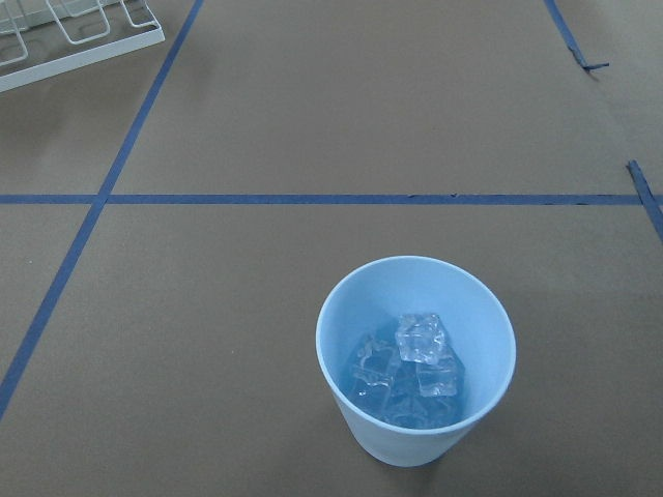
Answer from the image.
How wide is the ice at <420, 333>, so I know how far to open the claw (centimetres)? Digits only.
2

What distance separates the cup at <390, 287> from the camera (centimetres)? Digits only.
22

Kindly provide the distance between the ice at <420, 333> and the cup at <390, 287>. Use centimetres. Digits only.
3

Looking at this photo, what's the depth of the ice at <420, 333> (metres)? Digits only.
0.23

